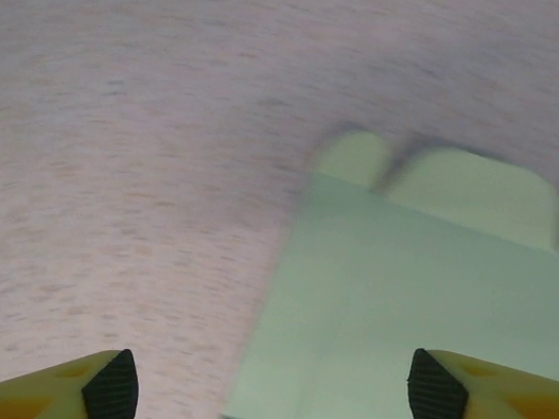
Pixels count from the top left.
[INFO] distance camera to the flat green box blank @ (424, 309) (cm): 22.5
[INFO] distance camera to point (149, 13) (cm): 29.3
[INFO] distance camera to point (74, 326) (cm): 24.0
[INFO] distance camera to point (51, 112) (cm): 27.9
